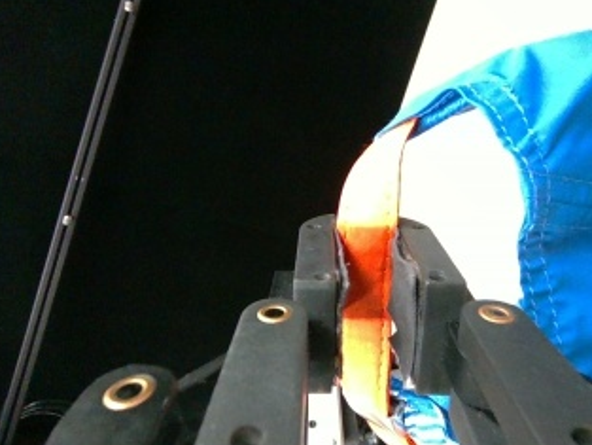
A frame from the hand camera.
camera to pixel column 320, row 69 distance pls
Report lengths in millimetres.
1159
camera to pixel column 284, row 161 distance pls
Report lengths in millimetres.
1198
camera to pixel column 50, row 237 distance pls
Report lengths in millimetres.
1063
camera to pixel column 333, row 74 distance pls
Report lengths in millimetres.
1174
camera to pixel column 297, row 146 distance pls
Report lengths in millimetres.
1199
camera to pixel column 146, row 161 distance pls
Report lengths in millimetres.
1091
